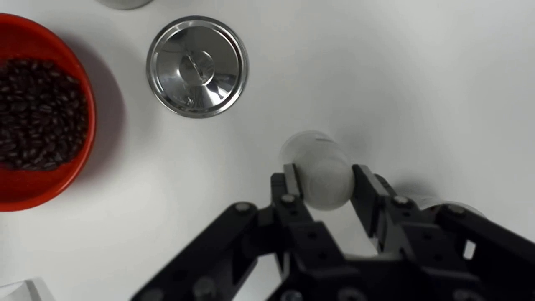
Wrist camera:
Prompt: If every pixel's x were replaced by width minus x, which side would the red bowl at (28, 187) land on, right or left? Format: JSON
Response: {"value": "right"}

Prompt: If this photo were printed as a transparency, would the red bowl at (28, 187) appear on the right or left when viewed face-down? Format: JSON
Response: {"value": "right"}

